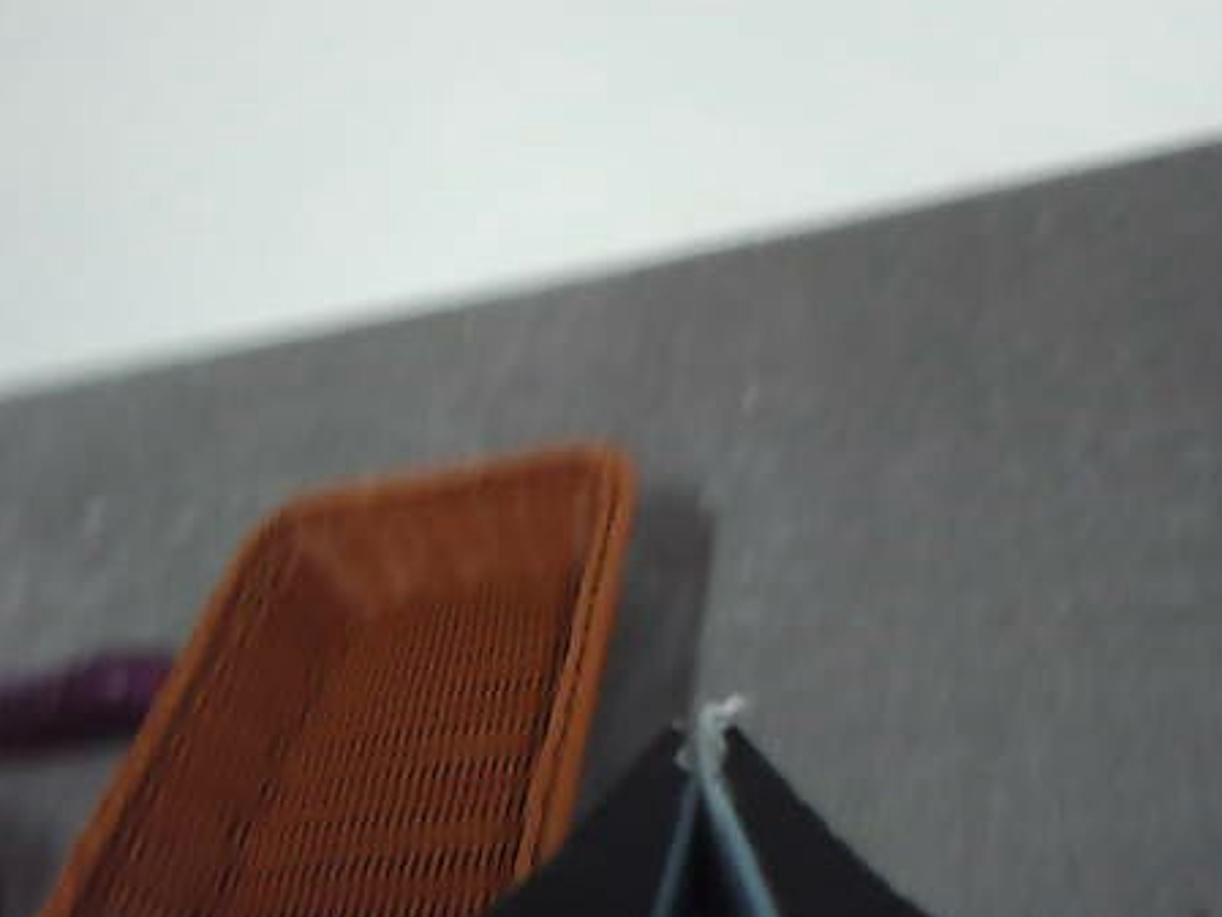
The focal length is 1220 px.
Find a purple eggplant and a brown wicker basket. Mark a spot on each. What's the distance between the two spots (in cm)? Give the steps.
Purple eggplant: pixel (85, 700), depth ≈ 56.3 cm
Brown wicker basket: pixel (352, 763), depth ≈ 52.5 cm
Difference across the image ≈ 13.4 cm
Depth difference = 56.3 - 52.5 = 3.8 cm
Total distance = √(difference across the image² + depth difference²) = √(13.4² + 3.8²) = 13.9 cm
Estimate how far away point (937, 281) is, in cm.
70.6
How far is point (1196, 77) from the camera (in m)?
0.724
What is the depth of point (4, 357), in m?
0.929
